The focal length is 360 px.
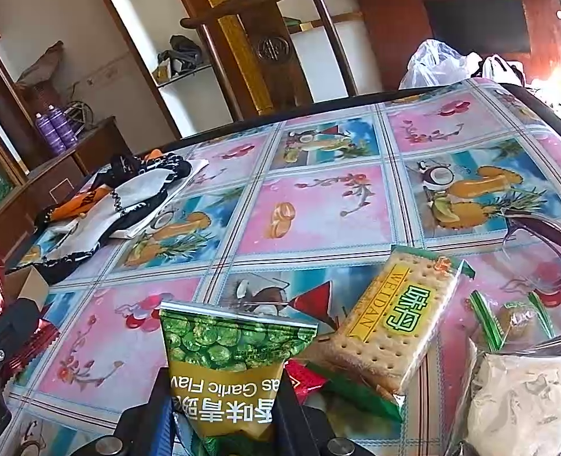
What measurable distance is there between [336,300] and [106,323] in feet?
0.632

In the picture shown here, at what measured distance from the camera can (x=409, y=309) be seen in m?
0.178

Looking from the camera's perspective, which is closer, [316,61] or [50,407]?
[50,407]

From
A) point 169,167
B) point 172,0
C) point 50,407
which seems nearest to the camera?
point 50,407

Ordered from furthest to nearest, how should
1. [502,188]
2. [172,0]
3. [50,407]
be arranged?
1. [172,0]
2. [502,188]
3. [50,407]

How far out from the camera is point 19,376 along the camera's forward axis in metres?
0.241

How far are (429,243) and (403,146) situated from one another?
0.161m

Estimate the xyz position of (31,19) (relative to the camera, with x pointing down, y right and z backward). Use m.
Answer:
(-1.135, -1.156, -1.245)

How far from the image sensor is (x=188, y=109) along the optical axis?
150.3 centimetres

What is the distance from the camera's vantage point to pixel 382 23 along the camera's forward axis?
4.094 feet

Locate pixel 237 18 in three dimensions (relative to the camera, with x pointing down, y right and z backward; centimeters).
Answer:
(-86.0, -13.4, -126.2)

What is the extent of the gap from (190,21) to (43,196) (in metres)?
0.921

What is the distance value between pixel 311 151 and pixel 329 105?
165 millimetres

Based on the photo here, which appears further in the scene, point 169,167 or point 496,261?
point 169,167

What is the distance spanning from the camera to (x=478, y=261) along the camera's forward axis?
0.699 ft

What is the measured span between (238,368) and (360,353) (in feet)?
0.299

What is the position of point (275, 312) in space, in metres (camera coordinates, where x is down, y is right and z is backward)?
(0.055, -0.003, -0.229)

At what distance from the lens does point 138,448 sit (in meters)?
0.067

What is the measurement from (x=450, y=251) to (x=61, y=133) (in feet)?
5.184

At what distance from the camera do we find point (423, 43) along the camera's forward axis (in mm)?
1238

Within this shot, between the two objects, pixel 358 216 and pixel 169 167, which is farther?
pixel 169 167

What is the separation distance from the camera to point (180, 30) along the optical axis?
51.79 inches

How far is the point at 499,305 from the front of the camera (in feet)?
0.590
